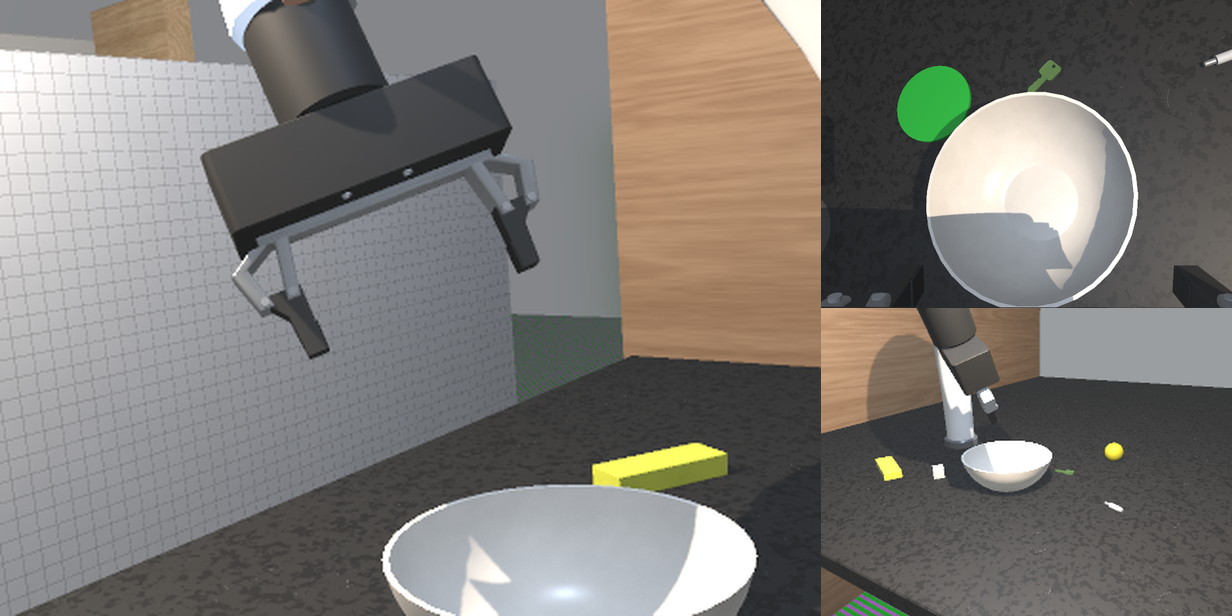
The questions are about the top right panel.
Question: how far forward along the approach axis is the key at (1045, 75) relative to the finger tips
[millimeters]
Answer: 234 millimeters

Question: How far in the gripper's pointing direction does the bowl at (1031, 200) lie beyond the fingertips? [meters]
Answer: 0.189 meters

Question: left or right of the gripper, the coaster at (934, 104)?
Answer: Left

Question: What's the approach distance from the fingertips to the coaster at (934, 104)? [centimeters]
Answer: 25.9 centimeters

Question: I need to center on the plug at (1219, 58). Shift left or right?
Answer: Right

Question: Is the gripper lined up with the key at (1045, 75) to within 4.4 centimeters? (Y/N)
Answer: N

